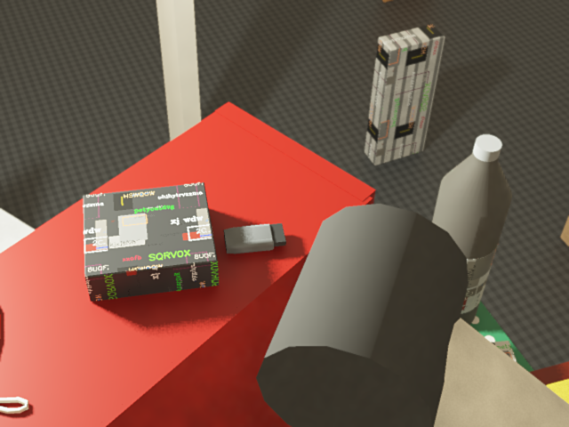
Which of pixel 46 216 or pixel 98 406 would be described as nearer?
pixel 98 406

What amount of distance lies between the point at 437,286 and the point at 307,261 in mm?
64

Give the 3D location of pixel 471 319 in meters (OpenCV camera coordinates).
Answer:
(0.262, 0.149, 1.164)

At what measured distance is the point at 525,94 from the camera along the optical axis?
305.4 centimetres

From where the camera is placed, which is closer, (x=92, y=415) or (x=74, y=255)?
(x=92, y=415)

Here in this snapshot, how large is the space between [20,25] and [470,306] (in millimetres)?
2664

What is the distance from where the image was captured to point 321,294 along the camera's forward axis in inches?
14.51

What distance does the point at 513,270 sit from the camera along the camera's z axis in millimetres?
2463

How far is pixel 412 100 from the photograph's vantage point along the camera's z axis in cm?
262.2

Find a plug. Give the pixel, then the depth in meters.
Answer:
(253, 238), 0.593 meters

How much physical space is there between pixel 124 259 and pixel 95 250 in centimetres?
2.2

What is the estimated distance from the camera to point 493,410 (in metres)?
0.39

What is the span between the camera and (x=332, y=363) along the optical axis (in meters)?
0.35

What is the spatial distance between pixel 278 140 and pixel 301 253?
0.405ft

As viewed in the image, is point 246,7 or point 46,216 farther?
point 246,7

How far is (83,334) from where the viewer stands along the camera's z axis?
545 millimetres

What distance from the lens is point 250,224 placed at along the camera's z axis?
61.7 cm

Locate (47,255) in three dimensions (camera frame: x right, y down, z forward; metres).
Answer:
(-0.169, 0.030, 0.592)
